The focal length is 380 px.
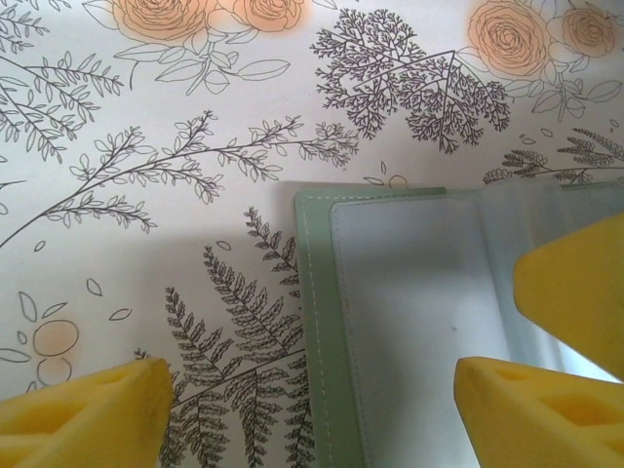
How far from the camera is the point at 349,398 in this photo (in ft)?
0.38

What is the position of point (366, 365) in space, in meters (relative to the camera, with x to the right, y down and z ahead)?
(0.016, 0.041, 0.120)

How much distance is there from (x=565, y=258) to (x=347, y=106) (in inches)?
3.76

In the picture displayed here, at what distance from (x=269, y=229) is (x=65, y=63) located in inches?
3.75

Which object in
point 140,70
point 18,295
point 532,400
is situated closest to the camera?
point 532,400

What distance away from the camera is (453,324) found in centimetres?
12.7

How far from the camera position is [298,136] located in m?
0.14

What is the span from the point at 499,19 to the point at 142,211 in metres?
0.17

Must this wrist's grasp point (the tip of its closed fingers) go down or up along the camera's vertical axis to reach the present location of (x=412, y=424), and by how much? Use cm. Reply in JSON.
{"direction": "down", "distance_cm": 2.5}

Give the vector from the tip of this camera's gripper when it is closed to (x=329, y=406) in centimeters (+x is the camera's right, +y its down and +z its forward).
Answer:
(0.2, 1.8, 2.2)

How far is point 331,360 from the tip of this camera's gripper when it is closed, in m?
0.03

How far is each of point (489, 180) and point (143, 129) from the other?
132mm

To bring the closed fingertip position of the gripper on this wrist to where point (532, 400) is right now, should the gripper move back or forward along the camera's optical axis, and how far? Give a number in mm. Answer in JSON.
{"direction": "back", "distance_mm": 24}

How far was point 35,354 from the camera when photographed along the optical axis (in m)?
0.12

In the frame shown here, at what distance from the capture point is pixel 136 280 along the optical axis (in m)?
0.12

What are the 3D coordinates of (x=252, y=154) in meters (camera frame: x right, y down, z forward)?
(-0.023, -0.029, 0.138)

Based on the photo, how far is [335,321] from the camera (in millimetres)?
122

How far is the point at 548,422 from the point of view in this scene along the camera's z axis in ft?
0.21

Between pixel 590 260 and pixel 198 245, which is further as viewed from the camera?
pixel 198 245

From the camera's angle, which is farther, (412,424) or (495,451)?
(412,424)

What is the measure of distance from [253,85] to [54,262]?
0.303 feet

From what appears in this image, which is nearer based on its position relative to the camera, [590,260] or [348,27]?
[590,260]

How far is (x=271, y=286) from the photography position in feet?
0.42

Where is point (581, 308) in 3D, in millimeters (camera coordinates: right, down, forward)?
(56, 16, 79)

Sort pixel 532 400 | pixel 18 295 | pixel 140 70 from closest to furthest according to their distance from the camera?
pixel 532 400 → pixel 18 295 → pixel 140 70

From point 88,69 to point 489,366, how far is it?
16.0 cm

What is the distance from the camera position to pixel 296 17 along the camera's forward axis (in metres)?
0.15
